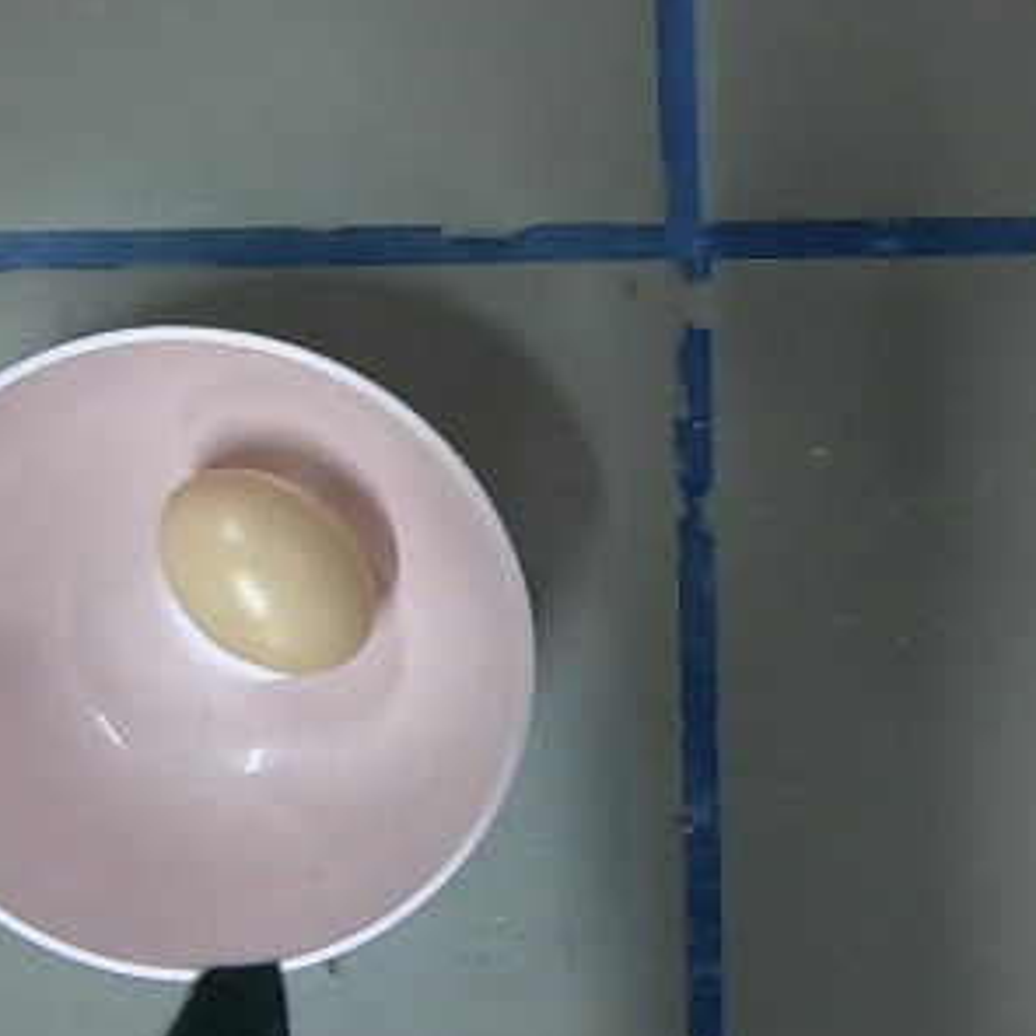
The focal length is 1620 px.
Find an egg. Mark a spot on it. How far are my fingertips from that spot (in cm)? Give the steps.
Where the fingertips would meet: at (772, 1001), depth: about 16.0 cm
Egg: at (267, 572), depth: about 38.5 cm
Forward = object depth - fingertip depth = 38.5 - 16.0 = 22.5 cm
Right of the fingertips: about -10.2 cm
Down from the fingertips: about -2.1 cm
Total distance = sqrt(forward^2 + right^2 + down^2) = sqrt(22.5^2 + (-10.2)^2 + (-2.1)^2) = 24.8 cm
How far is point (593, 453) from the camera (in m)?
0.425
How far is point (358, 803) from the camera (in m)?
0.402
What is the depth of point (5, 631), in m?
0.399
